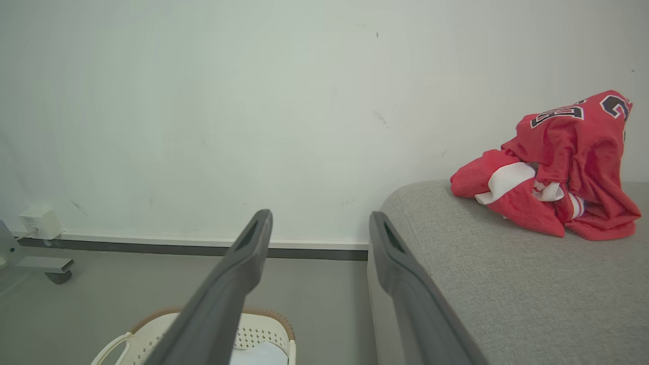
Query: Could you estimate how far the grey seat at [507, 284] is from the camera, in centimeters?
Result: 24.7 centimeters
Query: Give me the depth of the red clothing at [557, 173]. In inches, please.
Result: 10.8 inches
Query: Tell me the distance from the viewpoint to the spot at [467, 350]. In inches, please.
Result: 2.1 inches
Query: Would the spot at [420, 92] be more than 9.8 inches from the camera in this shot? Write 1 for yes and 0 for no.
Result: 1
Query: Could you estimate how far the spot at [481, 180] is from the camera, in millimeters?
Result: 333 millimeters
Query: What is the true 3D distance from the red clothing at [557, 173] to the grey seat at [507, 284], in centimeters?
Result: 14.9 centimeters
